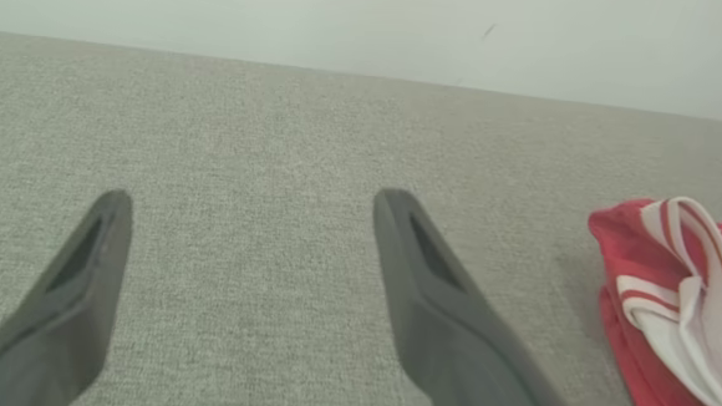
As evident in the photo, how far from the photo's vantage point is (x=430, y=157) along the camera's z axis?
13.48 inches

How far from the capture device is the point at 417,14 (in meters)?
0.590

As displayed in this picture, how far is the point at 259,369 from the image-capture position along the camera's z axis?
20.5 centimetres

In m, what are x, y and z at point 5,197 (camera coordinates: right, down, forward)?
(-0.150, -0.001, 0.237)

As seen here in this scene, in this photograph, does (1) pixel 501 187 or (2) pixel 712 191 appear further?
(2) pixel 712 191

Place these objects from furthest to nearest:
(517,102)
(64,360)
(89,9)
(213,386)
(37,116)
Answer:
1. (89,9)
2. (517,102)
3. (37,116)
4. (213,386)
5. (64,360)

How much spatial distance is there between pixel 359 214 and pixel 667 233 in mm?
117

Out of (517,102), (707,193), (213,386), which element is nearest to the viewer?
(213,386)

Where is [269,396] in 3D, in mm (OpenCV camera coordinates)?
(-30, 62, 199)

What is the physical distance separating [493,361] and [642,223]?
0.198 meters

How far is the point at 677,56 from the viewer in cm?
66.8

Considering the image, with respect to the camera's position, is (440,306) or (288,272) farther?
(288,272)

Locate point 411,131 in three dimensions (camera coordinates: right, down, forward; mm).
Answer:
(29, -42, 366)

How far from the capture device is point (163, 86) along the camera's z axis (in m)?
0.350

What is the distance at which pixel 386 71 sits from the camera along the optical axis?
0.620 meters

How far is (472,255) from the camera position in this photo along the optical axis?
0.914ft

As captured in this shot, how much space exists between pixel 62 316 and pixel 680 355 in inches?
8.48

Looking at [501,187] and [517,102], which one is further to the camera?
[517,102]

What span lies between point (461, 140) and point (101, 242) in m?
0.304

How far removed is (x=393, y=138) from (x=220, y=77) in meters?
0.119

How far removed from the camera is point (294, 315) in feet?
0.742

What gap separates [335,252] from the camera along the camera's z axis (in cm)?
25.7

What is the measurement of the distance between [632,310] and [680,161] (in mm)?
216
